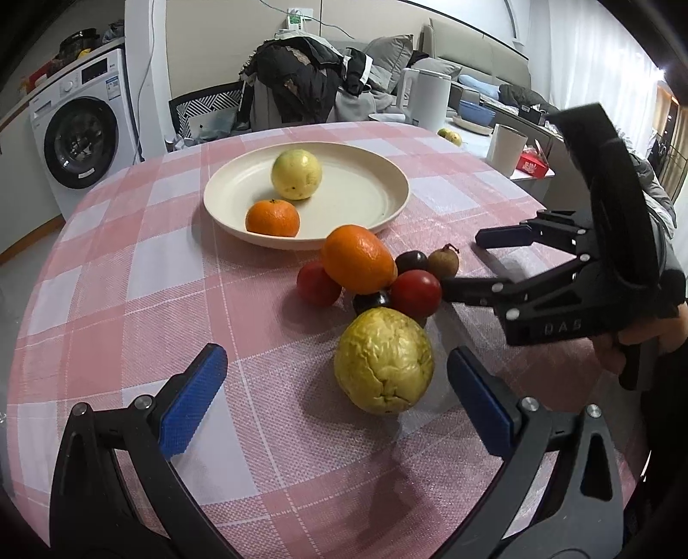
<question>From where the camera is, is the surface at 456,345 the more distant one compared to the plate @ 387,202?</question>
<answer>no</answer>
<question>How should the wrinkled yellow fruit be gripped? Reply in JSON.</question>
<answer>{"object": "wrinkled yellow fruit", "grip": "close the jaws on opposite sides", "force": "gentle", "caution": "avoid bumping the fruit behind it"}</answer>
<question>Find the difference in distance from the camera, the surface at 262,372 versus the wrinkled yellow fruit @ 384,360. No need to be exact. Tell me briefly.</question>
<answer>4 centimeters farther.</answer>
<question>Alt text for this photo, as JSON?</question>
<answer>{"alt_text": "Gripper jaws facing assorted fruit on a pink checked tablecloth, with a plate behind and another gripper at right"}</answer>
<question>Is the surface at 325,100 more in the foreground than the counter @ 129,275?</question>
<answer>no</answer>
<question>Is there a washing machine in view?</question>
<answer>Yes, in the background on the left.</answer>
